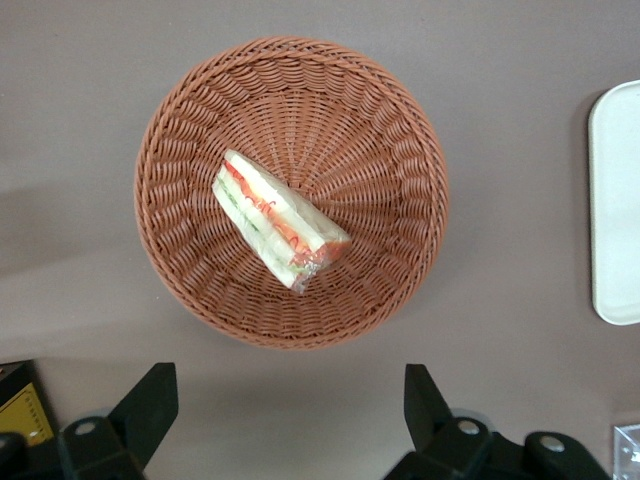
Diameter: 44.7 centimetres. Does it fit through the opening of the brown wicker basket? no
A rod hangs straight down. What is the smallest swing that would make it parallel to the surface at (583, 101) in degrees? 90°
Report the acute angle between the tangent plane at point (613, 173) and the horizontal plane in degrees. 0°
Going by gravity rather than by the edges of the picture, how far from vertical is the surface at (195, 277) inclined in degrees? 29°
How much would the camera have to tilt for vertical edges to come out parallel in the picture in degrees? 76°
